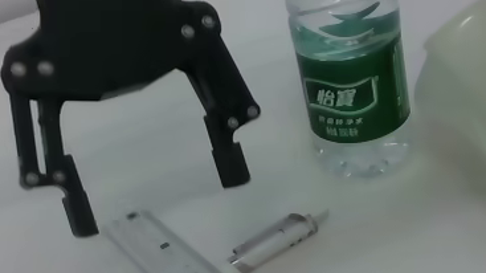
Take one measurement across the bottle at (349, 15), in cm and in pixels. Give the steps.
Physical size ≈ 5.8 cm
Endpoints: (289, 23), (398, 9)
Apparent size = √((398 - 289)² + (23 - 9)²) = 110 px
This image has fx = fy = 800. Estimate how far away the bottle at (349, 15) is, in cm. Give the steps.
Distance = focal length · physical size / apparent size = 800 · 5.8 / 110 = 42.2 cm
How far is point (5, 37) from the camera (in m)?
0.77
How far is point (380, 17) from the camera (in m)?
0.41
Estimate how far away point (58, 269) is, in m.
0.46
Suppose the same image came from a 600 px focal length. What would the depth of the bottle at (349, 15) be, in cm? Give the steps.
Distance = focal length · physical size / apparent size = 600 · 5.8 / 110 = 31.6 cm
